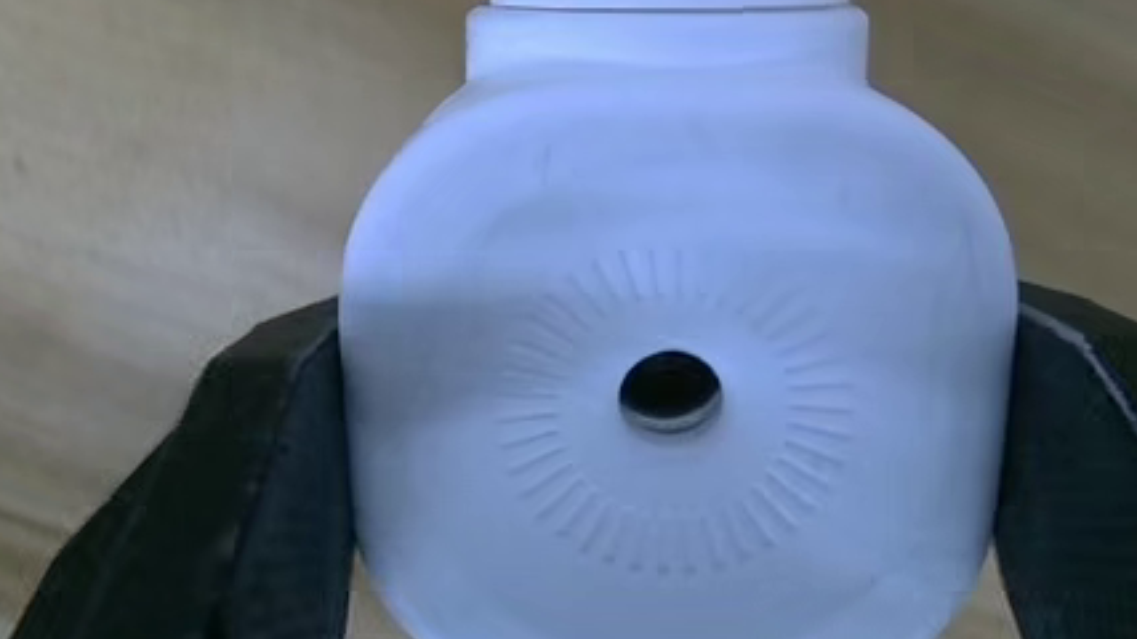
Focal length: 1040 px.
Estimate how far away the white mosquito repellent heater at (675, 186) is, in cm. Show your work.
True size ≈ 5.0 cm
Endpoints: (374, 186), (983, 186)
Size in pixels = 983 − 374 = 609 px
Depth = focal length × true size ÷ size in pixels = 1040 × 5.0 ÷ 609 = 8.5 cm
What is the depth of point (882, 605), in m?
0.088
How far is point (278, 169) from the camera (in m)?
0.123
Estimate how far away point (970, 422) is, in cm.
8.6
